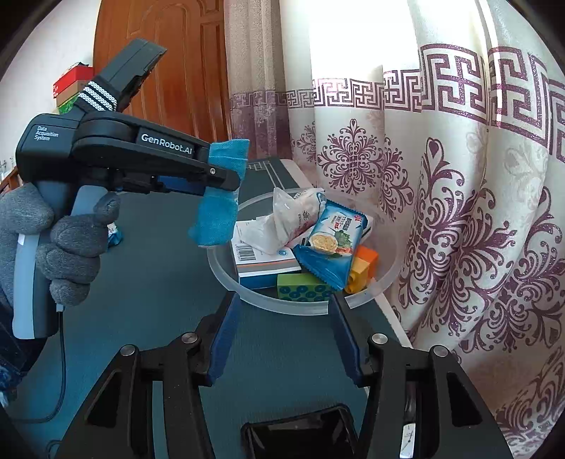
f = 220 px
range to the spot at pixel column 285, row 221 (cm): 22.7
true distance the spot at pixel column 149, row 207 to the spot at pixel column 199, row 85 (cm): 78.0
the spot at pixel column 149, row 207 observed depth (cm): 41.5
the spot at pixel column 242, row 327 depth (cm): 18.9
